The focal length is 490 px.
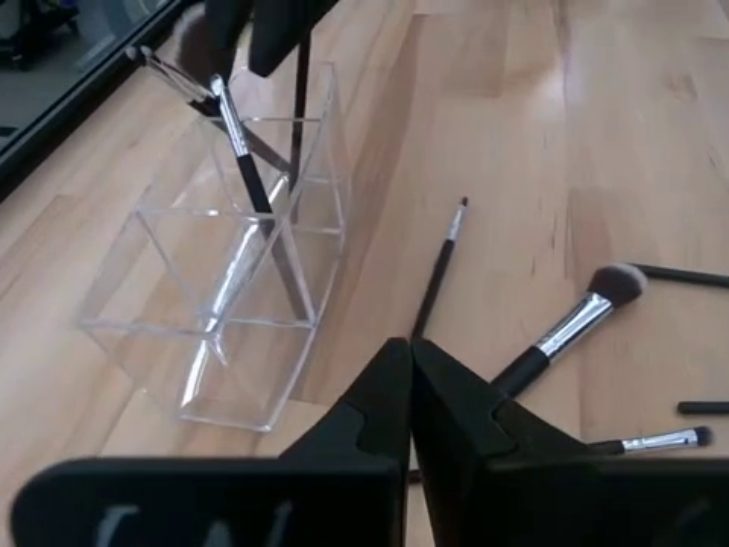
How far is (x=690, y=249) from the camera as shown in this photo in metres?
0.259

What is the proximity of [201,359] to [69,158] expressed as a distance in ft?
0.769

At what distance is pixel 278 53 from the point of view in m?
0.202

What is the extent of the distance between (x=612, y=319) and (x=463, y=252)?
8.2 cm

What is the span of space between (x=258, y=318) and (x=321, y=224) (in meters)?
0.074

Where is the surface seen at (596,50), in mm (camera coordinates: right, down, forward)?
(191, -183, 403)

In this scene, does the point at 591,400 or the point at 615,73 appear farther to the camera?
the point at 615,73

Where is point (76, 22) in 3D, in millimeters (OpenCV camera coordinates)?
(-1651, -1441, 2812)

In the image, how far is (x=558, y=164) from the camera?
314 millimetres

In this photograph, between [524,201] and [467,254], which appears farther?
[524,201]

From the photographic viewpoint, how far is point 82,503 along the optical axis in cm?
3.5

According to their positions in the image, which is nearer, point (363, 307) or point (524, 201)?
point (363, 307)

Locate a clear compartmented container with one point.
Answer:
(219,297)

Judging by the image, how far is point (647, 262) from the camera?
0.256m

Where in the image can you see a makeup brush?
(230, 134)

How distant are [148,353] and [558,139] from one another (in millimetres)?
287

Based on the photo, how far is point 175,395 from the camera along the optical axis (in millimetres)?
231

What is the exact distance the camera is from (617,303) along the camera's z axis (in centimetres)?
23.1

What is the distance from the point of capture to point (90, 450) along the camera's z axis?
21.7 cm
